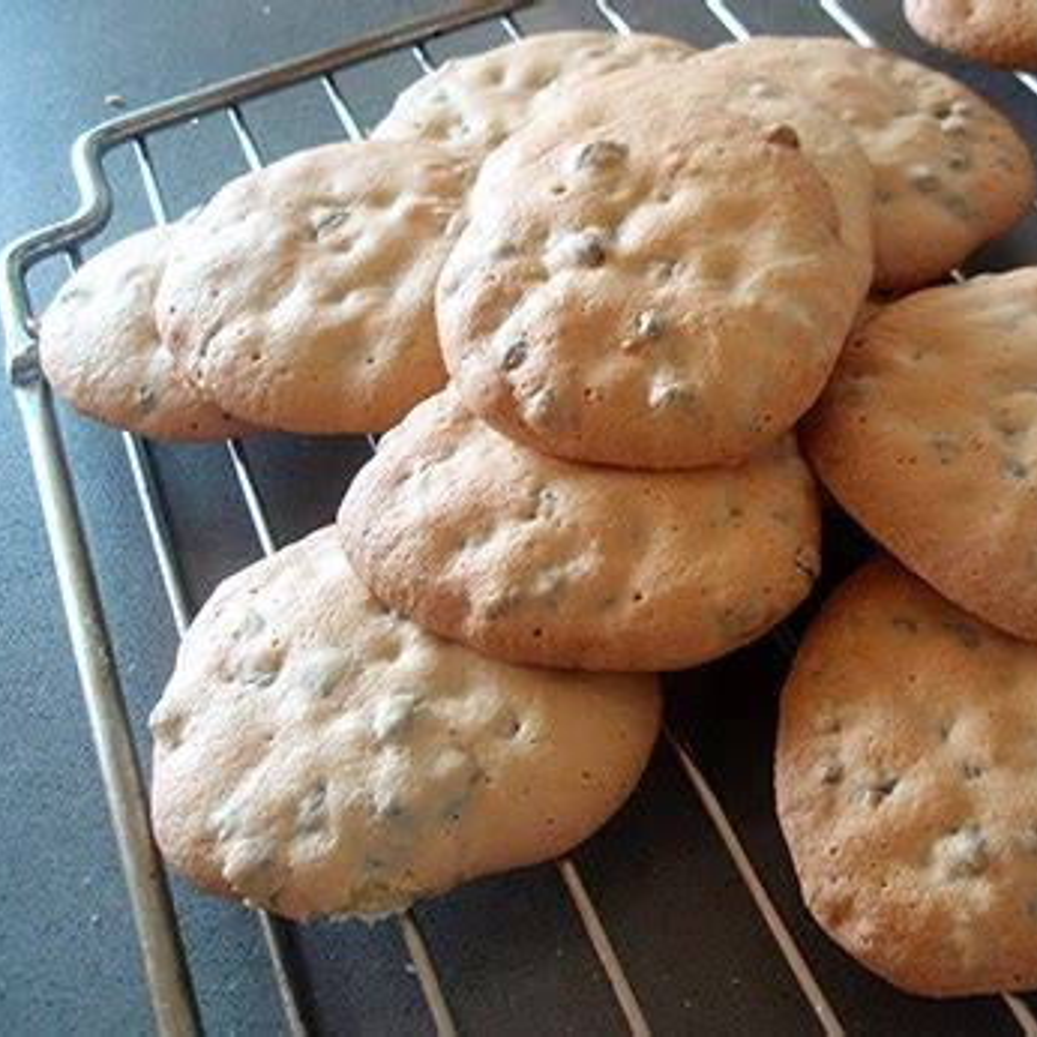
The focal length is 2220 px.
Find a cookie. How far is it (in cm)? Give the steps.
Position in the image: (373, 750)
Edges: (151, 726), (642, 768)
Size in pixels = √((642 - 151)² + (768 - 726)²) = 493 px
Actual size ≈ 7.0 cm
Depth = focal length × actual size / size in pixels = 2220 × 7.0 / 493 = 31.5 cm
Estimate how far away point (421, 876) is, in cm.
30.7
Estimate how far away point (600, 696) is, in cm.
32.1
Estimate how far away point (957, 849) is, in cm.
29.7
